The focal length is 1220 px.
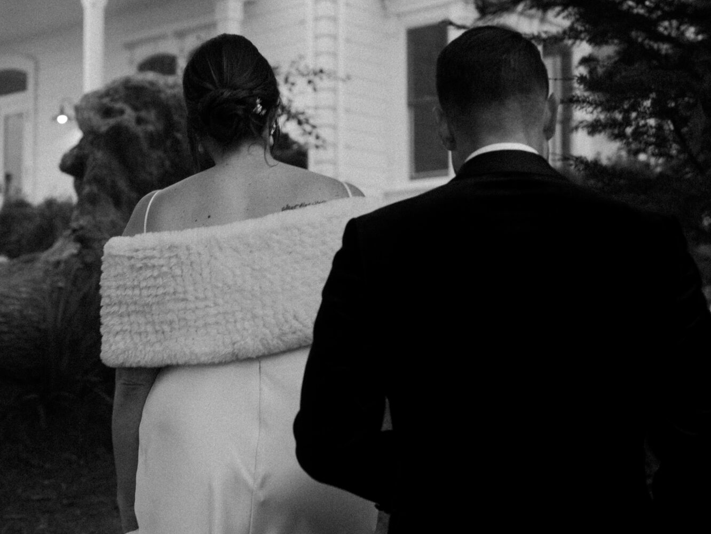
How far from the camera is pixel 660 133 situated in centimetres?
484

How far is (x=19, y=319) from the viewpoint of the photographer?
263 inches

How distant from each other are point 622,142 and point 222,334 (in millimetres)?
3167

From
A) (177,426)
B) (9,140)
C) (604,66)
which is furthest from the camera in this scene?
(9,140)

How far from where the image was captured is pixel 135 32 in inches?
714

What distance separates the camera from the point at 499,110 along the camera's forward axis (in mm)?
2160

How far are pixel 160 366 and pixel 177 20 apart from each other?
15.3 m

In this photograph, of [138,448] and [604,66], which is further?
[604,66]

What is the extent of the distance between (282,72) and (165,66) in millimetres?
4437

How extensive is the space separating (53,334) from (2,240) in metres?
9.05

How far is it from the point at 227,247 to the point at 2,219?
1356cm

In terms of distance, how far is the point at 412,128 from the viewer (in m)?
16.7

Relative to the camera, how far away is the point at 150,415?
284cm

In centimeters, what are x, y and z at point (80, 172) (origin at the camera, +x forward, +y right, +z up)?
(805, -184, 64)

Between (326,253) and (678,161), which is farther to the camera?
(678,161)

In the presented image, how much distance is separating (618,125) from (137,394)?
8.62ft

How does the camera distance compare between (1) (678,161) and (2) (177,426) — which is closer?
(2) (177,426)

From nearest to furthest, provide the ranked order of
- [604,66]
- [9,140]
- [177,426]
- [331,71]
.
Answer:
[177,426], [604,66], [331,71], [9,140]

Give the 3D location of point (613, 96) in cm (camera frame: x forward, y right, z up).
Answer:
(472, 97, 65)

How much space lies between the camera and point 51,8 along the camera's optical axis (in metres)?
17.8

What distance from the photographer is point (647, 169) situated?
5983mm

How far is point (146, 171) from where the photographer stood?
25.9ft

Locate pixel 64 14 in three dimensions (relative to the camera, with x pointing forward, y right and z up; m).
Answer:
(18.11, -4.41, 3.83)
